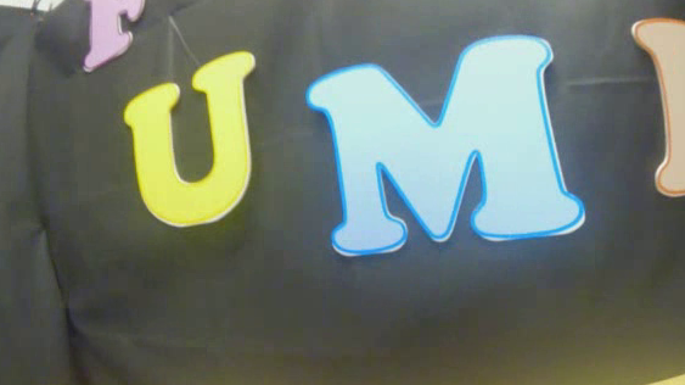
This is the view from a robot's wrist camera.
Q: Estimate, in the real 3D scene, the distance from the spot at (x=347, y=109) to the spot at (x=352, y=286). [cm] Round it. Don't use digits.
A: thirty-one centimetres
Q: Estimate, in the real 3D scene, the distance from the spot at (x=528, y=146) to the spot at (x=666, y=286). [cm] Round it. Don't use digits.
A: thirty-five centimetres
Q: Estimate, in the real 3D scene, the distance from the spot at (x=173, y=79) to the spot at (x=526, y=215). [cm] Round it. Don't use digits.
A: sixty-five centimetres
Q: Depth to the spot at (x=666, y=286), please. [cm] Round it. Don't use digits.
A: forty-five centimetres
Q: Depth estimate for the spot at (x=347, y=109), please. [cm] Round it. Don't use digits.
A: fifty-seven centimetres
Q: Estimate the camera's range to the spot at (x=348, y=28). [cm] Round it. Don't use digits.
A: fifty-eight centimetres
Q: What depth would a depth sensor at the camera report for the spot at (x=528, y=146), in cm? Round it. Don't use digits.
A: forty-nine centimetres
